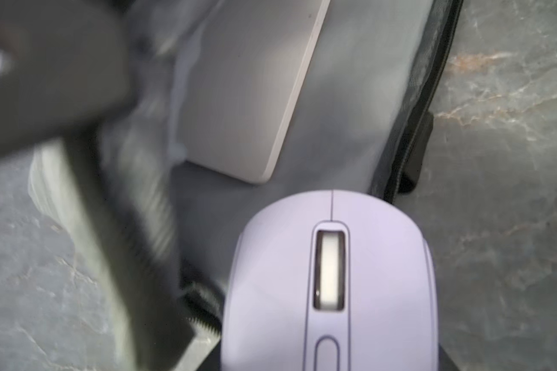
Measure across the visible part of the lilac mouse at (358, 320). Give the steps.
True size ≈ 5.3 cm
Edges: (222, 320), (437, 320)
Size in pixels = 437 - 222 = 215 px
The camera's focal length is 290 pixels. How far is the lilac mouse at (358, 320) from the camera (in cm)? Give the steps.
Distance from the camera = focal length × true size / size in pixels = 290 × 5.3 / 215 = 7.1 cm
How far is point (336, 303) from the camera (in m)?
0.07
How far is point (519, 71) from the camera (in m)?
0.16
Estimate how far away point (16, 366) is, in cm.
26.8
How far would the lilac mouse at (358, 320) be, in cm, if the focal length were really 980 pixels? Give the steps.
Distance from the camera = focal length × true size / size in pixels = 980 × 5.3 / 215 = 24.2 cm
